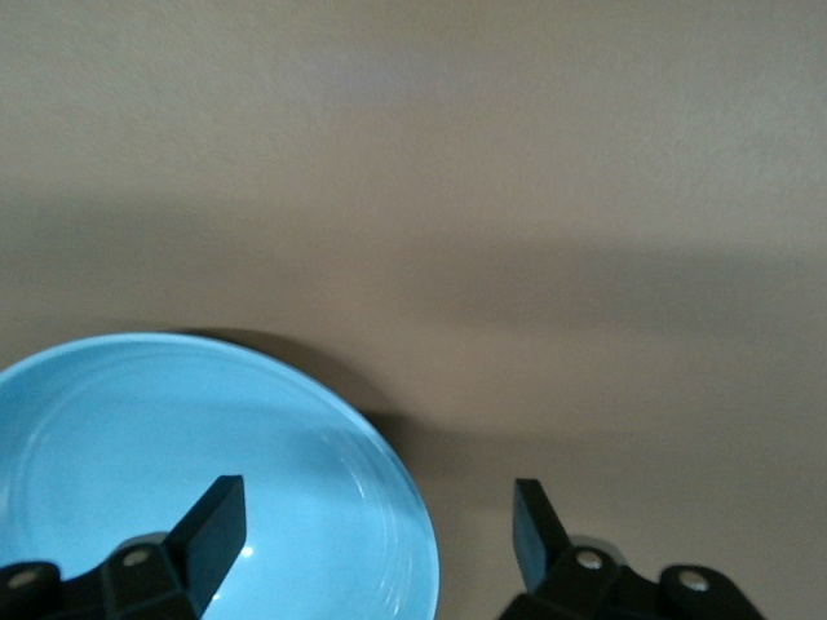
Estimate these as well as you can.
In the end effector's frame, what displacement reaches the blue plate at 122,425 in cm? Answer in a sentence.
Head 10.7 cm to the left, 1.0 cm up and 3.7 cm forward.
